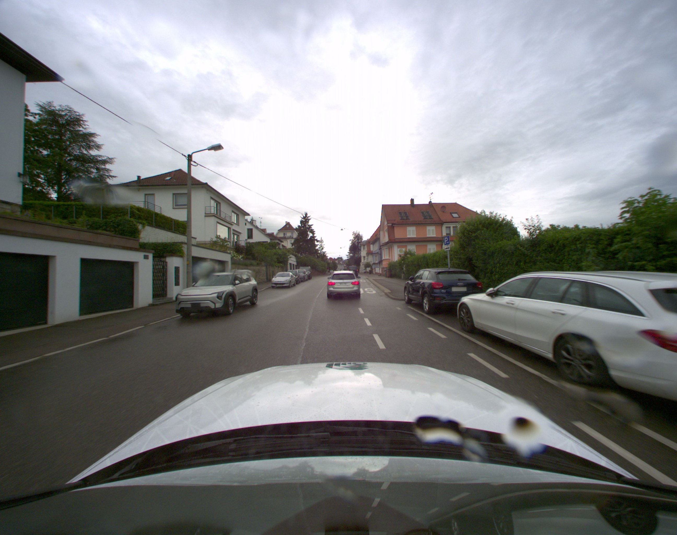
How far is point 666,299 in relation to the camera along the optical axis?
2593 millimetres

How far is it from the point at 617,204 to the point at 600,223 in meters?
2.29

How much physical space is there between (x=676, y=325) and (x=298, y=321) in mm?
6781

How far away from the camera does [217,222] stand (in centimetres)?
2926

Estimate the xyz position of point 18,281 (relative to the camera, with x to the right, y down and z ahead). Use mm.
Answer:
(-9056, 436, 7065)

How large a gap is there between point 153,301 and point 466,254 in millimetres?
15484

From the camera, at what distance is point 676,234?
486 cm

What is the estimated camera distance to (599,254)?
6.63m

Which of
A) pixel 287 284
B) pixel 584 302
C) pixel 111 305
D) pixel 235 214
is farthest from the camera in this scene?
pixel 235 214

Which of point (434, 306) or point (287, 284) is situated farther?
point (287, 284)

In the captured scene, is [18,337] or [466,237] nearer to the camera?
[18,337]

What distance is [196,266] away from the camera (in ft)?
53.5

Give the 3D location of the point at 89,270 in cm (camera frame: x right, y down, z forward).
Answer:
(-905, 16, 902)

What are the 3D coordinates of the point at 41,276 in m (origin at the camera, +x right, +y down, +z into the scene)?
(-9.06, 0.31, 7.61)

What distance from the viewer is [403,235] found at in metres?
42.3

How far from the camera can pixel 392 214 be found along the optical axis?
4457cm

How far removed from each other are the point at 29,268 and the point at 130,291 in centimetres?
356

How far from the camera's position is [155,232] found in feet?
52.9

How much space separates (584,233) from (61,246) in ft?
51.1

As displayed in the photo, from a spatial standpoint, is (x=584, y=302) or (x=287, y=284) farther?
(x=287, y=284)

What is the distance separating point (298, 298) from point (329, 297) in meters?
1.88

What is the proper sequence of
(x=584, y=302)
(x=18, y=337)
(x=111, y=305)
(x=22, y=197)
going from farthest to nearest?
(x=22, y=197)
(x=111, y=305)
(x=18, y=337)
(x=584, y=302)

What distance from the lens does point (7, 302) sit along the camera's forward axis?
268 inches
